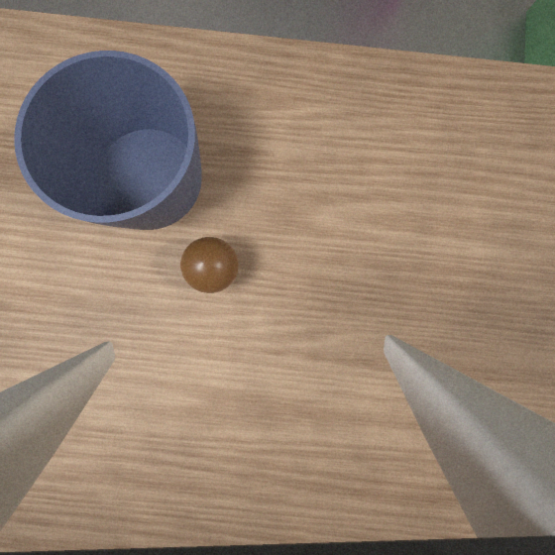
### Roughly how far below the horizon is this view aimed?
86°

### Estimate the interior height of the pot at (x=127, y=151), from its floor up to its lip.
0.065 metres

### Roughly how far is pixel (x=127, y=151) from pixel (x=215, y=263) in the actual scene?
0.134 metres

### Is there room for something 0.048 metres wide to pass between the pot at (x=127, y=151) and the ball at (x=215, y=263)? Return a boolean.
false

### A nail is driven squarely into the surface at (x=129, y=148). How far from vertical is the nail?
0°

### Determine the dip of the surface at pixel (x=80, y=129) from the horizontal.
80°

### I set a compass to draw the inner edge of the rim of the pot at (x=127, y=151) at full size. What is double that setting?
0.103 metres

